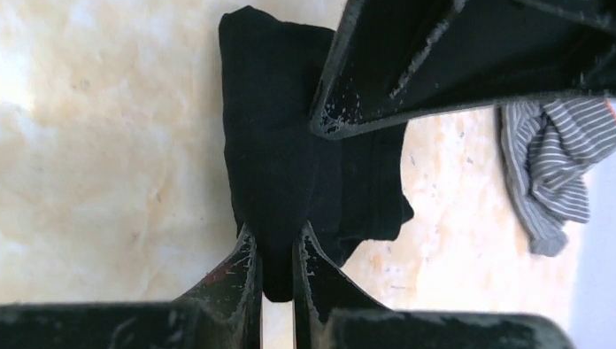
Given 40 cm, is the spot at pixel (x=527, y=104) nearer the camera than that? Yep.
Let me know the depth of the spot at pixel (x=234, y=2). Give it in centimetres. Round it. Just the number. 16
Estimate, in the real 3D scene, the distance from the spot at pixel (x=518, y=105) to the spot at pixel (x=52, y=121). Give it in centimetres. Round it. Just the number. 34
